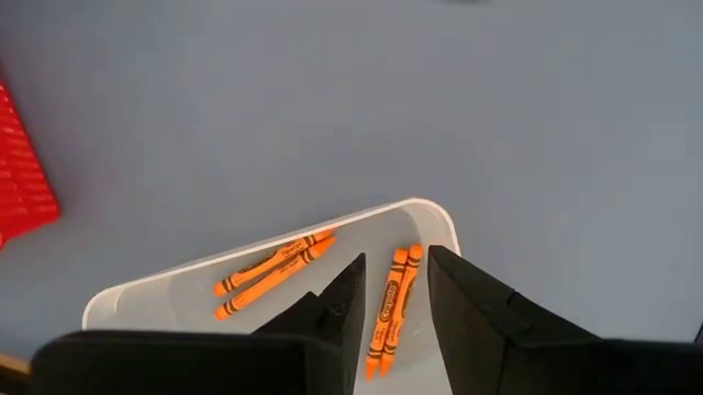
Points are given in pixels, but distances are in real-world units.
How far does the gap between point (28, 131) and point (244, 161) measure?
13.7cm

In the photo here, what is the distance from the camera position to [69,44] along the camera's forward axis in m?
0.218

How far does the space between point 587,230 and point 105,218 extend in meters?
0.322

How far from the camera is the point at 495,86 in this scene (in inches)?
9.02

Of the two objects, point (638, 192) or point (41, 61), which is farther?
point (638, 192)

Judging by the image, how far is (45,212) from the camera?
0.696 ft

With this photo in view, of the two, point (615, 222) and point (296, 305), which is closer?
point (296, 305)

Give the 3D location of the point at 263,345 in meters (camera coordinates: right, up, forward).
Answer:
(-0.009, -0.014, 0.035)

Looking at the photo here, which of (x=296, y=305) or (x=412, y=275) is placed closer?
(x=296, y=305)

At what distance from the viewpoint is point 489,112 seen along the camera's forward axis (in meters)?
0.231

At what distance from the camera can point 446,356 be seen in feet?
0.285

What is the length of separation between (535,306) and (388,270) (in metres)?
0.172

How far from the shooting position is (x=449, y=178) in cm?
23.4

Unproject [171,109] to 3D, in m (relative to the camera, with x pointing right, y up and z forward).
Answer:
(-0.116, 0.058, 0.224)

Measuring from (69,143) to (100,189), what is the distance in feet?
0.112

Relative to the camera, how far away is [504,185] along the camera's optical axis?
0.236m

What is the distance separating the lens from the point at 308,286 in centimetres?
23.7
